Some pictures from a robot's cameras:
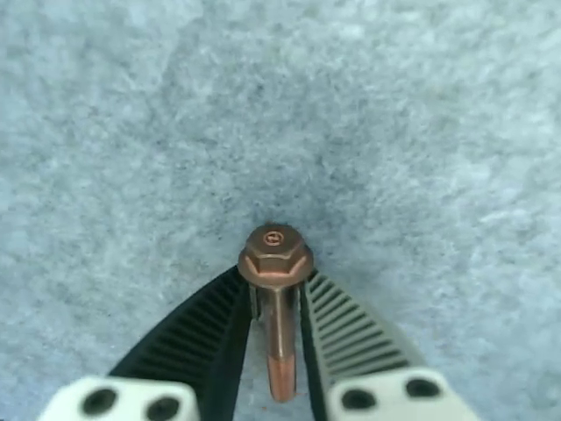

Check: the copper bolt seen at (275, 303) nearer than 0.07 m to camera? No.
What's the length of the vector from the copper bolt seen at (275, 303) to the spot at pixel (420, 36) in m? I'd say 0.08 m.
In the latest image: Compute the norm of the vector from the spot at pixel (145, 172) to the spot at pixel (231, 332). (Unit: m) ~0.05 m
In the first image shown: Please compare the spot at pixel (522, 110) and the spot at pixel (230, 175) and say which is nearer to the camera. Going with the spot at pixel (522, 110).
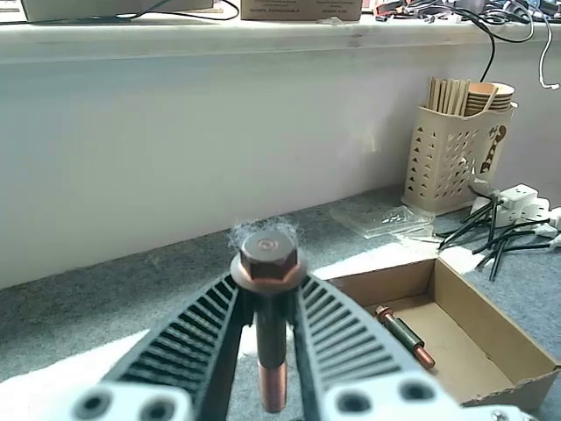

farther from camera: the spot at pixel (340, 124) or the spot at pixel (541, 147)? I think the spot at pixel (541, 147).
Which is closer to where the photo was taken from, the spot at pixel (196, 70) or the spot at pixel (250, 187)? It looks like the spot at pixel (196, 70) is nearer.
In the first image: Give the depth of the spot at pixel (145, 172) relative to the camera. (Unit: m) Its depth is about 0.12 m.
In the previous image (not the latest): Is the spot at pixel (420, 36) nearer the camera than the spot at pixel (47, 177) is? Yes.
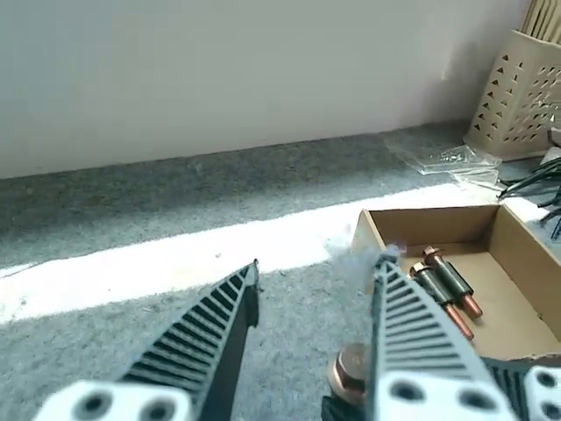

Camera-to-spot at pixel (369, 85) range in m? Somewhere near 0.53 m.
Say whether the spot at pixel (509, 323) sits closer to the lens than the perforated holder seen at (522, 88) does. Yes.
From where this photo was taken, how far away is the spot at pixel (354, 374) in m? The spot at pixel (354, 374) sits about 0.13 m away.
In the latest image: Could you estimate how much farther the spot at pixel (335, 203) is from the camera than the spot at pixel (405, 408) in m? About 0.38 m further away.
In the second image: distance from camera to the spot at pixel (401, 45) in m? About 0.55 m.
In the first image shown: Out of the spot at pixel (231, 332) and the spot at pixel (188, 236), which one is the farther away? Probably the spot at pixel (188, 236).
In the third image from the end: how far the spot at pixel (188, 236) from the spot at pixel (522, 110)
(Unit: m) Estimated: 0.10 m.
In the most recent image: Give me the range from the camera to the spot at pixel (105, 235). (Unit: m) 0.37 m.
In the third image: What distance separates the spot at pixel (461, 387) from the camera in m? The depth is 0.07 m.
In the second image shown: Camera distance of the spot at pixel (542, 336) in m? Estimated at 0.40 m.
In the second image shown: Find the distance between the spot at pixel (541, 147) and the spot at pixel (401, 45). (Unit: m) Somewhere around 0.52 m.
